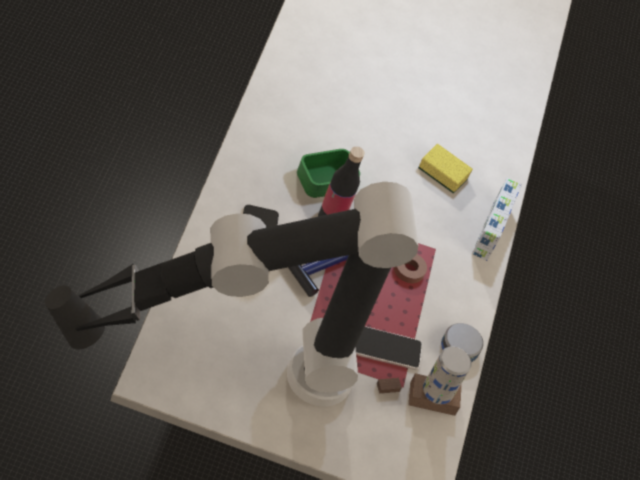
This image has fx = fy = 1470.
Question: What's the distance to the sponge at pixel (445, 168) from the camera position?
Answer: ~3.36 m.

Question: If I'm looking through this camera, how far away is the tray at pixel (320, 170)?
Answer: ~3.31 m.

Question: depth from camera for the box at pixel (496, 219)
Answer: ~3.23 m.

Question: Let me know the depth of the cup at pixel (73, 317).
Answer: ~2.70 m.

Question: How far would I have to move to get from the sponge at pixel (445, 168) to the tray at pixel (320, 170) in a straight line?
Answer: ~0.29 m.

Question: Compute the norm of the vector from the cup at pixel (73, 317) to the box at pixel (496, 219).
Answer: ~1.01 m.

Question: If you measured straight from the point at (553, 44) to the point at (342, 151) with a ruler, what would you get?
Answer: ~0.76 m.

